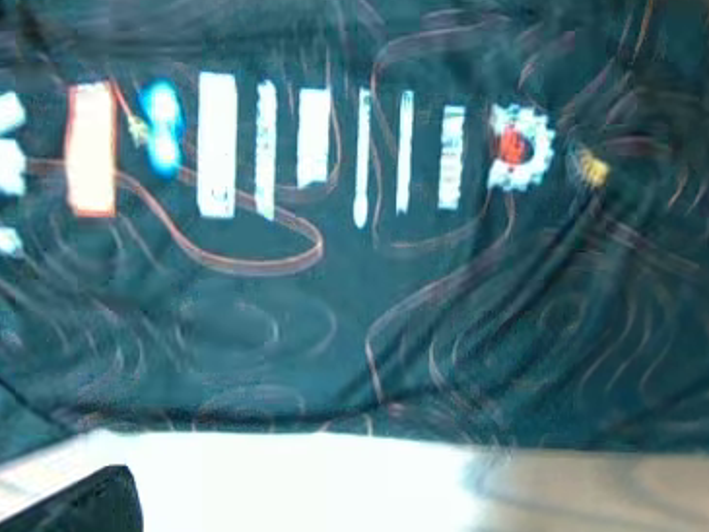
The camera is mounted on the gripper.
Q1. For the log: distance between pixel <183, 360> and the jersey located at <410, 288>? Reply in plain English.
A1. ~5.9 inches

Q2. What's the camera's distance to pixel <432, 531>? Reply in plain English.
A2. Estimated at 16.0 inches.

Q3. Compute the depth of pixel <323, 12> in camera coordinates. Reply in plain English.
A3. Somewhere near 14.9 inches.

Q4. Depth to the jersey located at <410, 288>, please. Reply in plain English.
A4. Roughly 15.5 inches.

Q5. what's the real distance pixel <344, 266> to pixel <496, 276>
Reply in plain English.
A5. roughly 3.7 inches

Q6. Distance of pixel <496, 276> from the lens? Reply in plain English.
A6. Looks like 15.2 inches.

